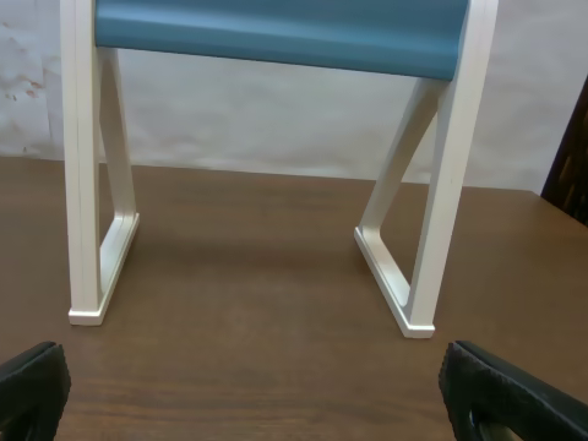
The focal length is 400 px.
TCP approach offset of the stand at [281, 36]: 23.0 cm
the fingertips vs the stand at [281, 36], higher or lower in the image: lower
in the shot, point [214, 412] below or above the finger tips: below
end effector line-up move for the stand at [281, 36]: 1.5 cm right; 5.7 cm up
